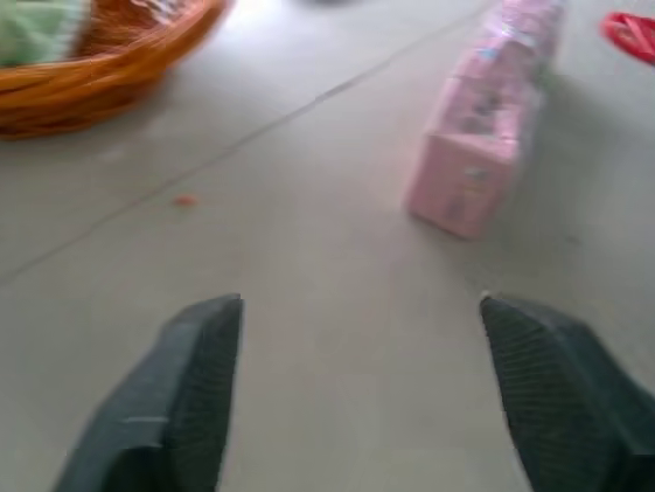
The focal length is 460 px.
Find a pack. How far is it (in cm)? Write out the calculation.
Position in the image: (490, 130)
Opposite edges: (441, 90), (532, 127)
Size in pixels = √((532 − 441)² + (127 − 90)²) = 98 px
Actual size ≈ 5.2 cm
Depth = focal length × actual size ÷ size in pixels = 460 × 5.2 ÷ 98 = 24.4 cm
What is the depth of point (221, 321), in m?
0.082
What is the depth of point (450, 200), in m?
0.251
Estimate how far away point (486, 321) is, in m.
0.100
